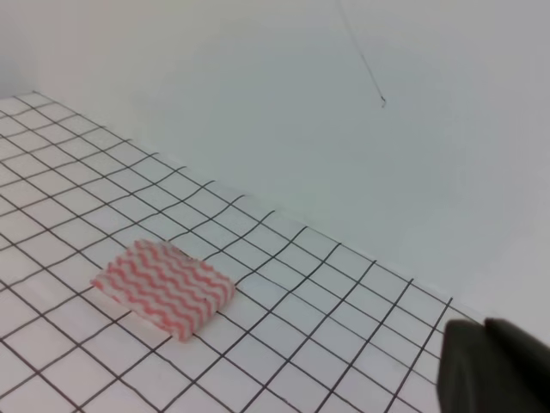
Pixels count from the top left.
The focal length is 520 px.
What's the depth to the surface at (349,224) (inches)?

~25.7 in

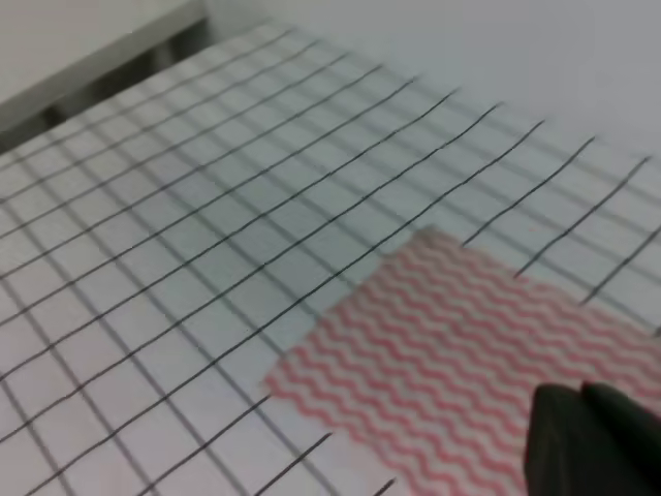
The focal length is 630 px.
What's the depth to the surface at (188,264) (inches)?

~20.1 in

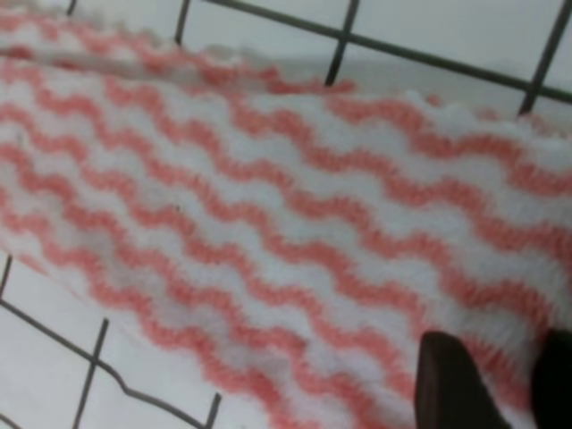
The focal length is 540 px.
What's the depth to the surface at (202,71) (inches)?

~6.1 in

